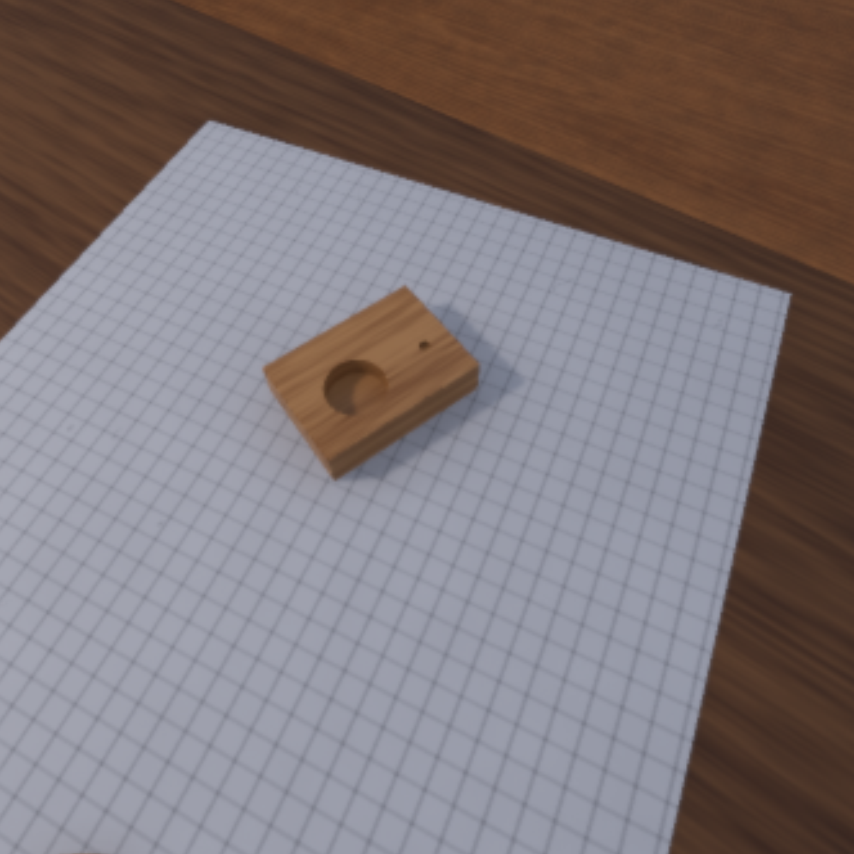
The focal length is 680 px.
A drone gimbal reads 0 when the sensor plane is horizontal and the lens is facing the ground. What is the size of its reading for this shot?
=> 28°
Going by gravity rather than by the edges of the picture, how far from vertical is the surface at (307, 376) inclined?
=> 90°
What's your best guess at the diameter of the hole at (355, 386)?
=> 24 millimetres
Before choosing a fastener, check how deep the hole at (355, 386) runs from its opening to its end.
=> 10 millimetres
